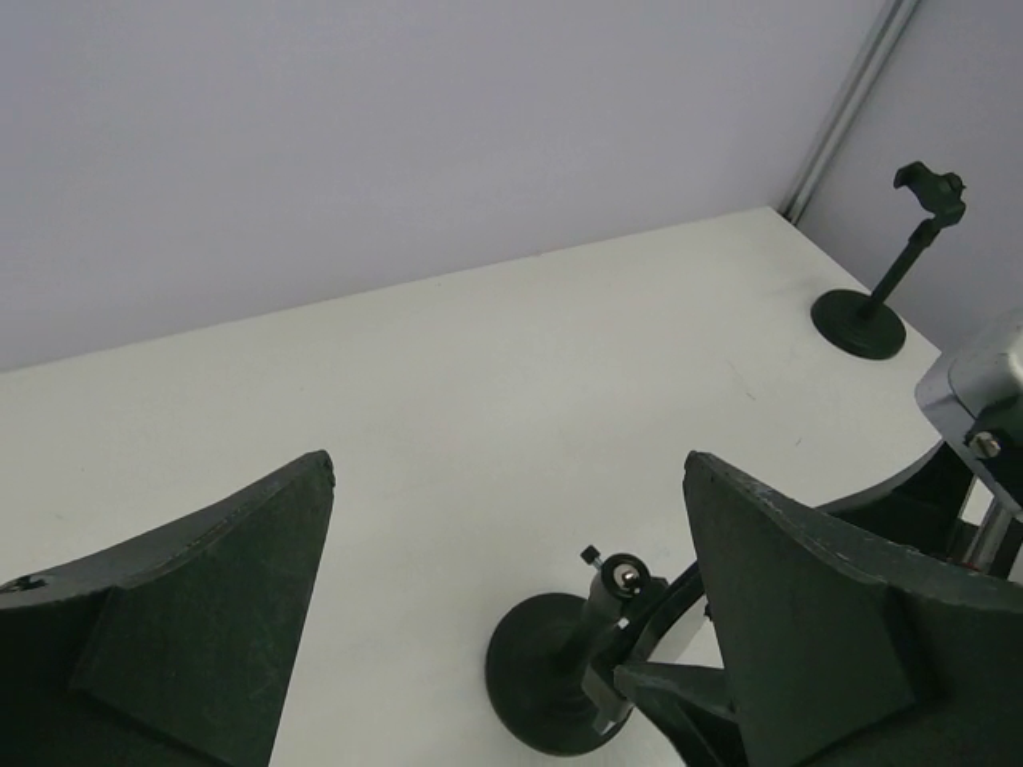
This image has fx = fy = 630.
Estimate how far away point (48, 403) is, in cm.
55.3
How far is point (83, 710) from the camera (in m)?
0.065
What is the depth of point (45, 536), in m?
0.476
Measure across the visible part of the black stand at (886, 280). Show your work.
Real size ≈ 21.1 cm
Edges: (843, 348), (954, 174)
Size in pixels = √((954 - 843)² + (348 - 174)²) = 206 px
